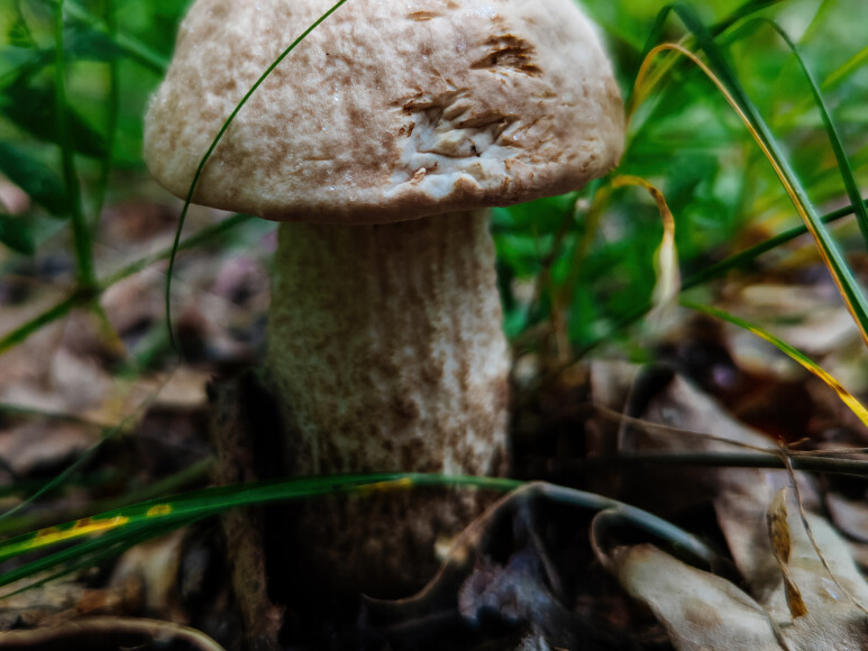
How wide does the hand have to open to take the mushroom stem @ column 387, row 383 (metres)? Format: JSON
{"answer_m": 0.038}

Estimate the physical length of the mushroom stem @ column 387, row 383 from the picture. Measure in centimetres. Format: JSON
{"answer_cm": 5.8}

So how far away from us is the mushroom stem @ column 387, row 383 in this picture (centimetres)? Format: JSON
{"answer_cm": 13.8}

